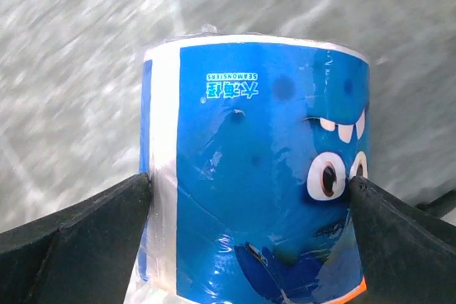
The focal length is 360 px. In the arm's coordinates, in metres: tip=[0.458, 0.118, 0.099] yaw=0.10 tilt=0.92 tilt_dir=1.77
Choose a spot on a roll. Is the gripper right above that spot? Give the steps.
Roll: at (255, 128)
Where the gripper would land: (247, 183)
Gap right in the picture ≈ 0.007 m
Gap up in the picture ≈ 0.021 m
Picture right, in the arm's axes = (cos(yaw), sin(yaw)) = (cos(0.10), sin(0.10)) = (0.995, 0.100)
Picture up, in the arm's axes = (-sin(yaw), cos(yaw)) = (-0.100, 0.995)
Move = gap right * picture right + gap up * picture up = 0.007 * (0.995, 0.100) + 0.021 * (-0.100, 0.995) = (0.005, 0.022) m
Target = tip + move = (0.458, 0.118) + (0.005, 0.022) = (0.463, 0.140) m
Length of the move = sqrt(0.005^2 + 0.022^2) = 0.023 m
Lined up (within 0.02 m)? 0.023 >= 0.02, so no
